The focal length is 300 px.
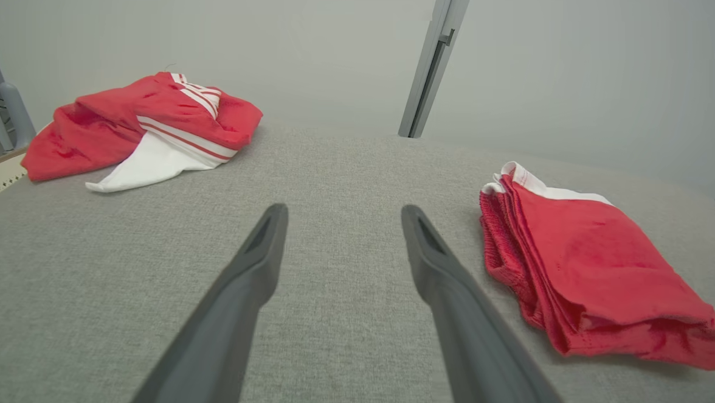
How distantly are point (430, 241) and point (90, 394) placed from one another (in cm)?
19.6

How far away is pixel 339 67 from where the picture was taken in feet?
2.17

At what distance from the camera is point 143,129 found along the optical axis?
291mm

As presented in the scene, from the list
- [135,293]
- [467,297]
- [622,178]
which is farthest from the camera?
[622,178]

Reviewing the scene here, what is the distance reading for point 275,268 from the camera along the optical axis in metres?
0.08

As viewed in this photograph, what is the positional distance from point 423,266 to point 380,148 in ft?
1.12

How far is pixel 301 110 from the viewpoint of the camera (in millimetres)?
718

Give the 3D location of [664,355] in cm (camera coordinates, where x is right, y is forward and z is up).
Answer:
(20.4, 19.0, -10.3)

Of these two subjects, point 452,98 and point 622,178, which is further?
point 452,98

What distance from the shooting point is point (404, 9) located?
596 mm

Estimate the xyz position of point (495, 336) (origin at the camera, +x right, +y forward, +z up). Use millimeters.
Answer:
(28, 60, -27)

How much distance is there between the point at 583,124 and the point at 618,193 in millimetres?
433

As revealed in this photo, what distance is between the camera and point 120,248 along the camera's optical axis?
21.6 centimetres

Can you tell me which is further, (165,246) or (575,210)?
(575,210)

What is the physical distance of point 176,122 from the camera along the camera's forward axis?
0.924 ft

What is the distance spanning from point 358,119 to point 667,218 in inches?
23.20

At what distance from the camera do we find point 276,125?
41.8cm
